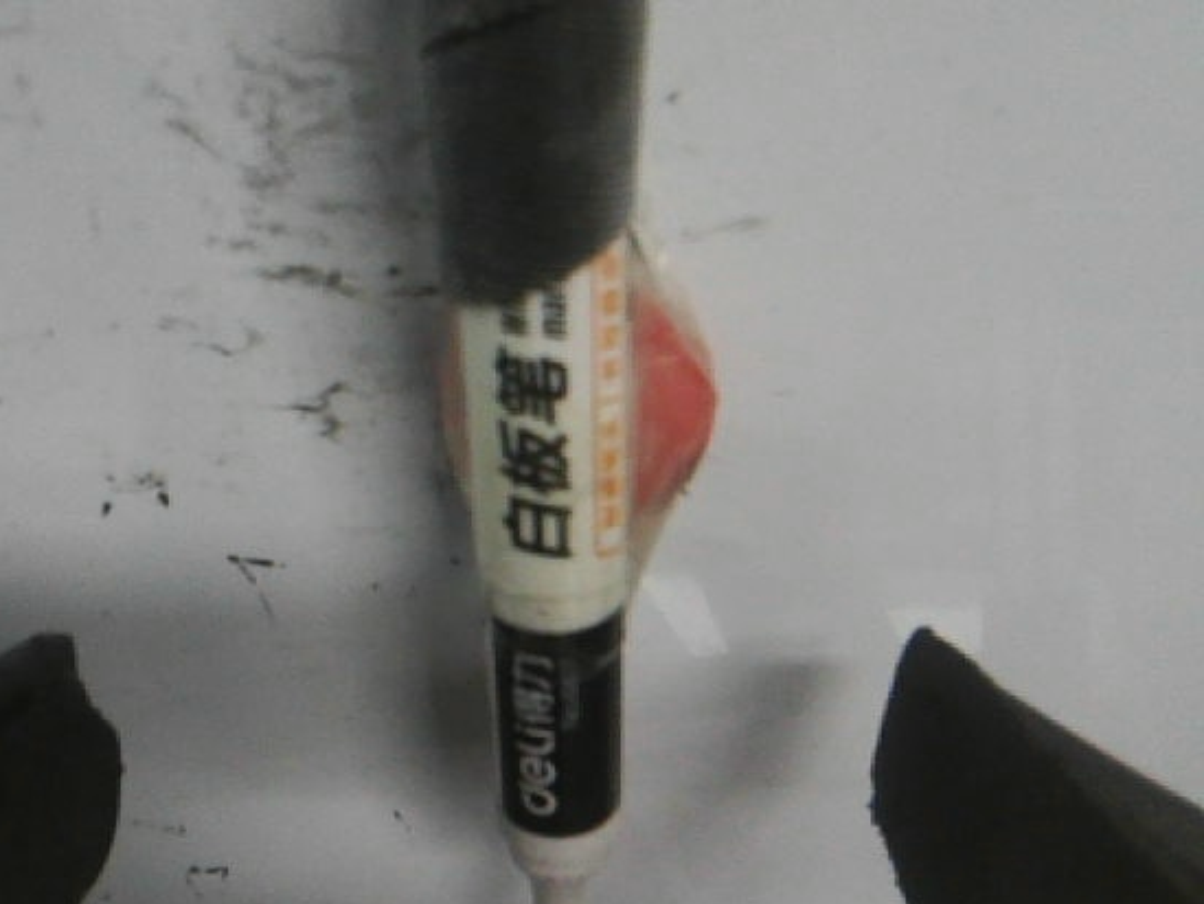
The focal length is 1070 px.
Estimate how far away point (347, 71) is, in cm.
10.7
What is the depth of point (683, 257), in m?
0.116
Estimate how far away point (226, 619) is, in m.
0.136
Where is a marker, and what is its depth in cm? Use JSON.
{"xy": [549, 389], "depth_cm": 9.3}
